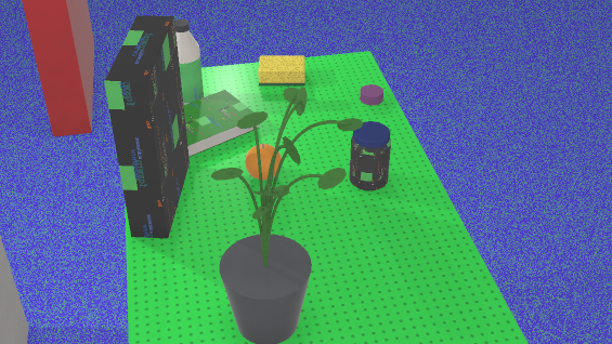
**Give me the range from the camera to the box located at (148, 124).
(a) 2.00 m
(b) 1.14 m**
b

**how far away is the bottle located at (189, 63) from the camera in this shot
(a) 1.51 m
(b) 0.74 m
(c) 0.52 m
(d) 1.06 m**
a

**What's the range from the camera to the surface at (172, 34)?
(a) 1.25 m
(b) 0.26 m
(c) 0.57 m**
a

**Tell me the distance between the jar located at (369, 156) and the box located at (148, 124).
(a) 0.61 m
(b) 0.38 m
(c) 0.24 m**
b

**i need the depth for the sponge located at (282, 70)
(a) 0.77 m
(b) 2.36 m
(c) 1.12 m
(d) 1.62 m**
d

